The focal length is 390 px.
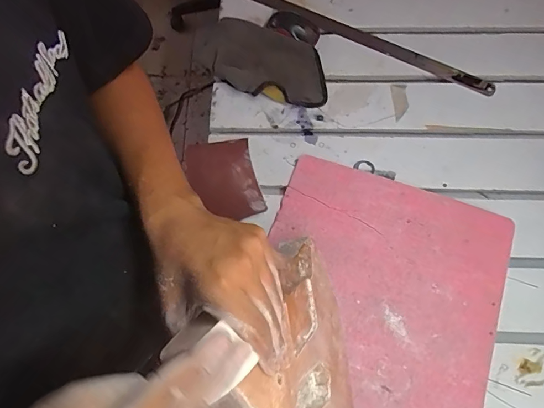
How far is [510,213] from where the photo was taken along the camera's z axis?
59.1cm

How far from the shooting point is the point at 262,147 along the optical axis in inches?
25.15

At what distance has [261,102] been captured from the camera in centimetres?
66.5

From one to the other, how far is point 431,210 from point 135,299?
43.5 centimetres

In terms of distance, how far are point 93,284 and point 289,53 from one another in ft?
1.635

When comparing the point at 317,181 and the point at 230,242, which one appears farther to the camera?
the point at 317,181

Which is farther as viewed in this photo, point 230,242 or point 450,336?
point 450,336

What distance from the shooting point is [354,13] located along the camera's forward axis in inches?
28.43

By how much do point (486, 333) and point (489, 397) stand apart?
7.9cm

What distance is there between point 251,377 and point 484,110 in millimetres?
585

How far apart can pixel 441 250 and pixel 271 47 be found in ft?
1.385

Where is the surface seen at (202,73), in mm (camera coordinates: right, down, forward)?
(-290, -545, 1644)

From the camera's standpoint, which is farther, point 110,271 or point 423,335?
point 423,335

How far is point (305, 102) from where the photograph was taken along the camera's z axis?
653 millimetres

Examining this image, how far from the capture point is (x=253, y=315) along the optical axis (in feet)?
0.913

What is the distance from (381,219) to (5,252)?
473 mm

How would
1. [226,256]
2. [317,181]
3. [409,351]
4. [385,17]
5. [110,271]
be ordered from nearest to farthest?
[226,256] < [110,271] < [409,351] < [317,181] < [385,17]

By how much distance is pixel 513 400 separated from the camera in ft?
1.676

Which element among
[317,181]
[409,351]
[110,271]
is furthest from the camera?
[317,181]

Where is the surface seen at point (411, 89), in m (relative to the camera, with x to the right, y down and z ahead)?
(0.233, -0.192, 0.658)

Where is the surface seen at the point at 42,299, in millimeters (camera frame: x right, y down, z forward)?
(-158, 66, 270)

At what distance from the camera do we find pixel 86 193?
0.295 meters

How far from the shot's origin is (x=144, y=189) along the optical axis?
0.338 metres
